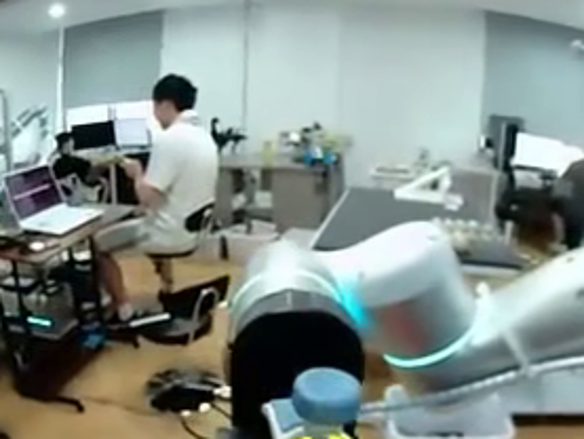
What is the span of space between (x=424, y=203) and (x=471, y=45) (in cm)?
312.2

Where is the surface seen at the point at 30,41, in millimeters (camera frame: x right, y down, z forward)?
(-3491, -2480, 4934)

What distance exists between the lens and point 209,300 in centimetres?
163.9

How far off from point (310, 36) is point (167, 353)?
3.702m

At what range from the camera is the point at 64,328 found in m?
2.143

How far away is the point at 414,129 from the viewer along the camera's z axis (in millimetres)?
4711

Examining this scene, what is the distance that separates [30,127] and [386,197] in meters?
2.404

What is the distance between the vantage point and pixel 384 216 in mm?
1907

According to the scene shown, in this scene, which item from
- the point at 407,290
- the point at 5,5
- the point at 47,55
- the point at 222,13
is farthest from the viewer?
the point at 47,55

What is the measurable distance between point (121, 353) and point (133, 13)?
4512 mm

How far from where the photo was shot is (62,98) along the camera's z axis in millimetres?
5503

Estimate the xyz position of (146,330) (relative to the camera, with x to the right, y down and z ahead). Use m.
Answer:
(-0.589, 0.433, 1.697)

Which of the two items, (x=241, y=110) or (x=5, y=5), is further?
(x=241, y=110)

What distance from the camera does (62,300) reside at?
2260 mm

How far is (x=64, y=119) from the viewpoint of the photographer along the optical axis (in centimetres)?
560.5

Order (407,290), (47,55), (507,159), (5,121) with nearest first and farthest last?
1. (407,290)
2. (5,121)
3. (507,159)
4. (47,55)

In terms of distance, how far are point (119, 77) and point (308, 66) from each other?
2.460 meters

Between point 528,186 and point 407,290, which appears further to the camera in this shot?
point 528,186

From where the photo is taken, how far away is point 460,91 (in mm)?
4526

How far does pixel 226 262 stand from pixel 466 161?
2.899 metres

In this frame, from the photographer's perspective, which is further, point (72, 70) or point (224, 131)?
point (72, 70)

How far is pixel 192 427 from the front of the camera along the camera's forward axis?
165.1 centimetres

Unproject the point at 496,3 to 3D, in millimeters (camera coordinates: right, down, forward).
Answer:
(2064, -2321, 3940)
